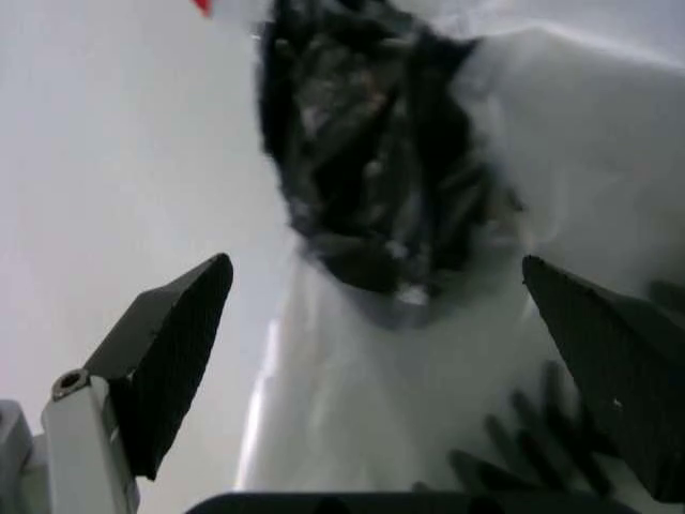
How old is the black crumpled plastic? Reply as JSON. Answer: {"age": null, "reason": "can't tell from the photo"}
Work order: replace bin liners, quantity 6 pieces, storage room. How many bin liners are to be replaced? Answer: The work order lists 6 pieces.
Estimate how far from the lens the point at (440,483) is. (Unit: cm) Answer in a sentence. Answer: The camera is separated from the point at (440,483) by 13.9 cm.
Which one is deeper in the image, the point at (62,121) or the point at (460,61)? Answer in a sentence. Answer: Of the pair the point at (460,61) and the point at (62,121), the one farther out is the point at (62,121).
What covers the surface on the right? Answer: translucent plastic sheeting
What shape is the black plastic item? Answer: It is an irregular, crumpled bundle.
I'd like the distance from the camera to the spot near (374,150). (Unit: cm) Answer in a sentence. Answer: The estimated depth of the spot near (374,150) from the camera is 12.0 cm.
